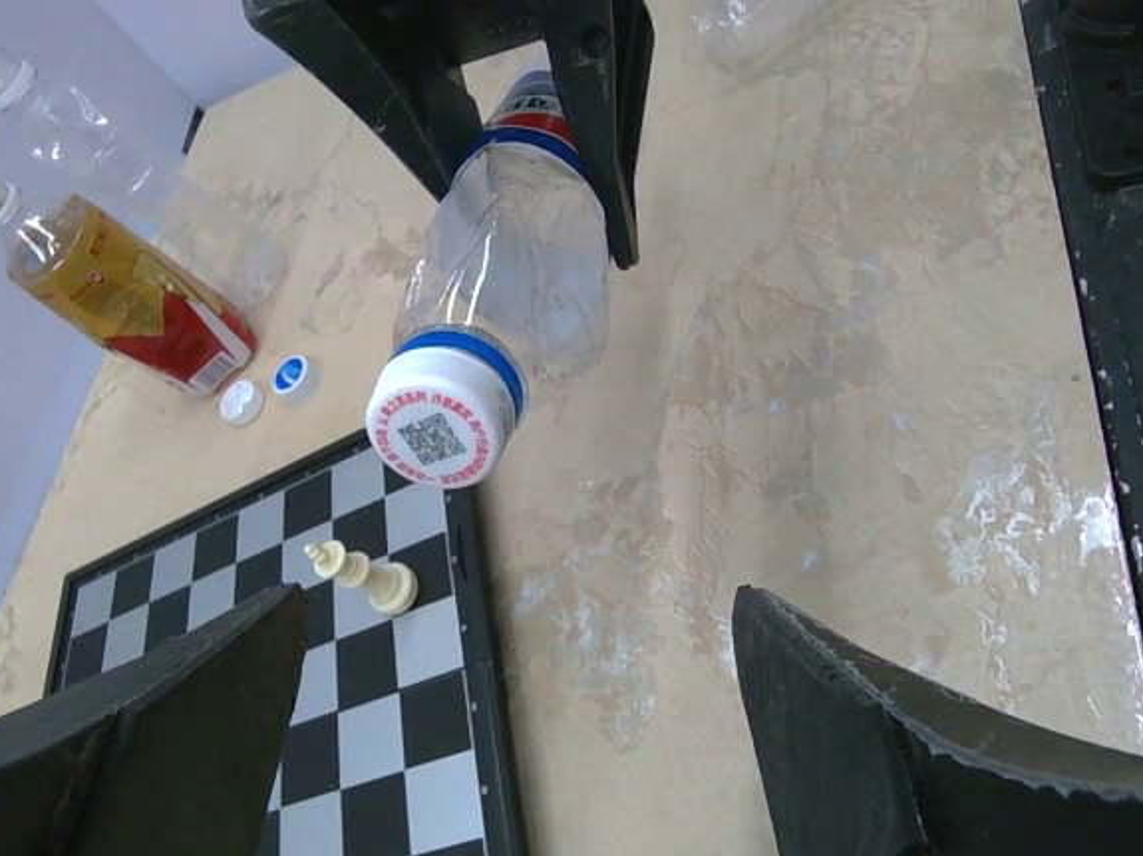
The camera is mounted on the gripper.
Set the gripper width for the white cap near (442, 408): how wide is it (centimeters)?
2.9 centimeters
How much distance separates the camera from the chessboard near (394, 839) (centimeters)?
32.7 centimeters
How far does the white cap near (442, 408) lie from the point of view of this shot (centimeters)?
15.5 centimeters
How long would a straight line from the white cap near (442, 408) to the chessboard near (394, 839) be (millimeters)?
243 millimeters
